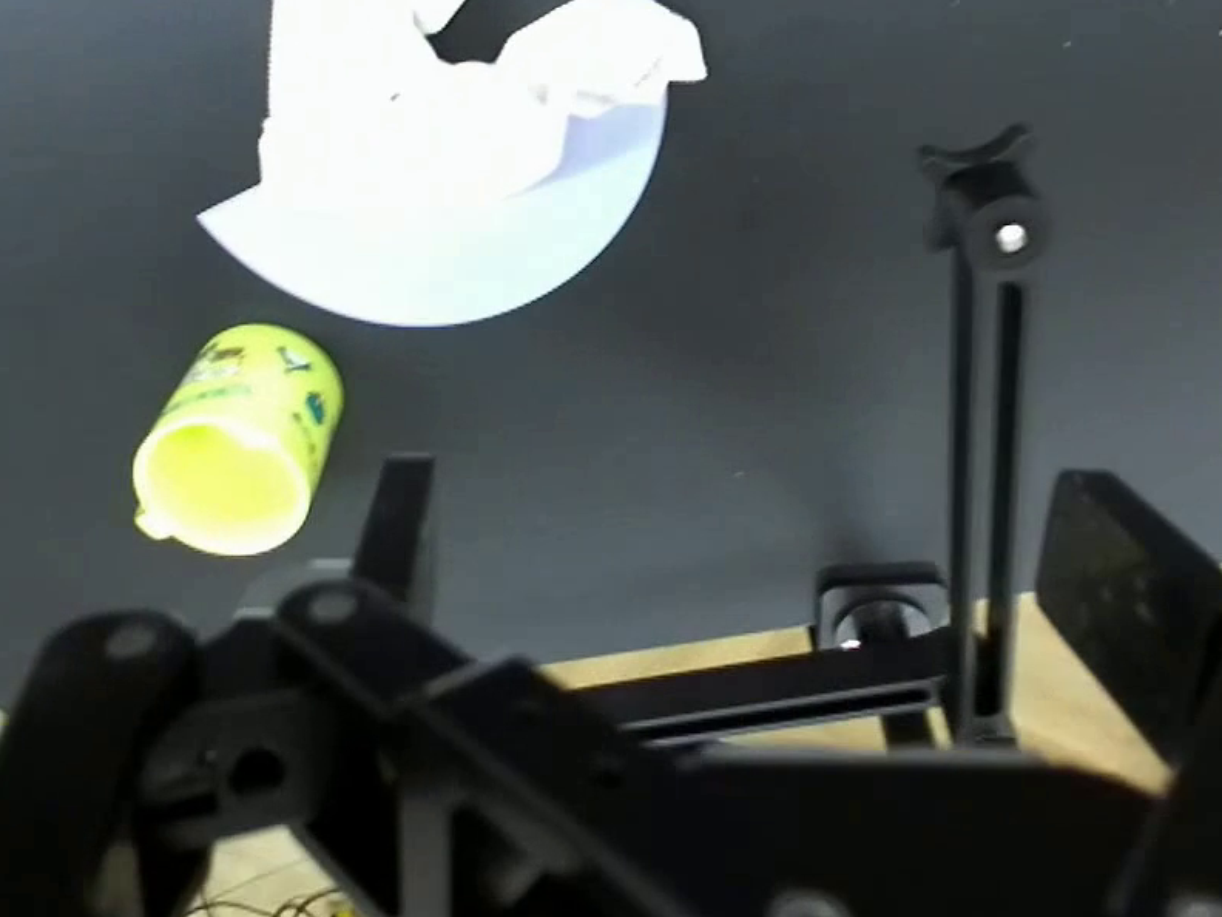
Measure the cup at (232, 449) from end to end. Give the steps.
Real size ~ 12.5 cm
Opposite edges: (199, 548), (274, 325)
Size in pixels = sqrt((274 - 199)**2 + (548 - 325)**2) = 235 px
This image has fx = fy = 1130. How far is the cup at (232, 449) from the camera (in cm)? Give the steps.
Distance = focal length * real size / size in pixels = 1130 * 12.5 / 235 = 60.1 cm
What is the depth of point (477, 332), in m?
0.624
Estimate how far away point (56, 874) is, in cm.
8.0
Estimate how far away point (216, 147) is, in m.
0.576
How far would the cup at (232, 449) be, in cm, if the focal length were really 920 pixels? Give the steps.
Distance = focal length * real size / size in pixels = 920 * 12.5 / 235 = 48.9 cm
